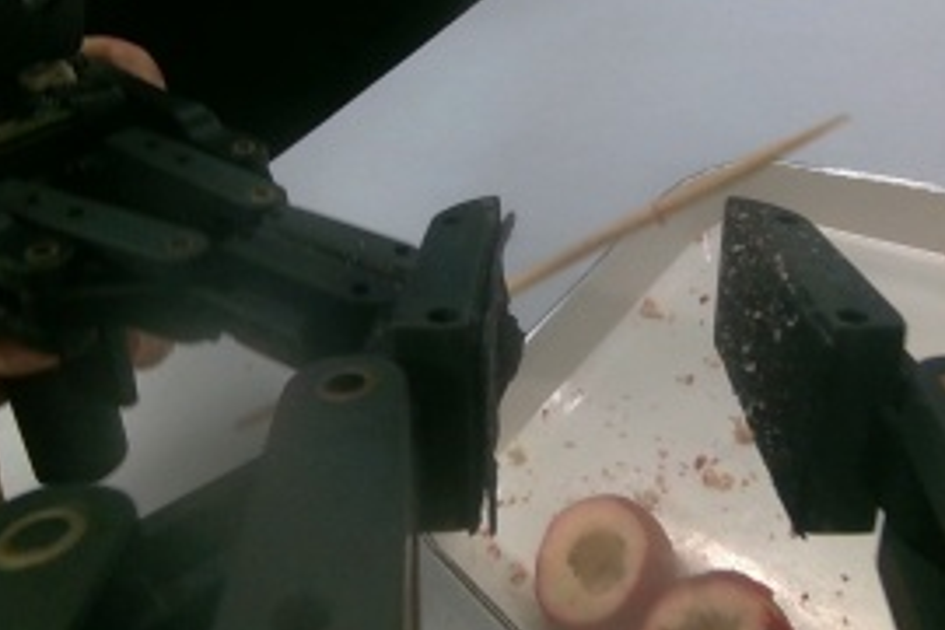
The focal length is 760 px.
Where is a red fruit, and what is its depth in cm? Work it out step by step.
Pixel: (603, 554)
Edges: (537, 563), (677, 563)
Size in pixels = 677 - 537 = 140 px
Physical size ≈ 3.0 cm
Depth = focal length * physical size / size in pixels = 760 * 3.0 / 140 = 16.3 cm
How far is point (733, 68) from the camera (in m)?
0.331
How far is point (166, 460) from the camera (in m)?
0.292
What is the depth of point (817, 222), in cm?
22.9
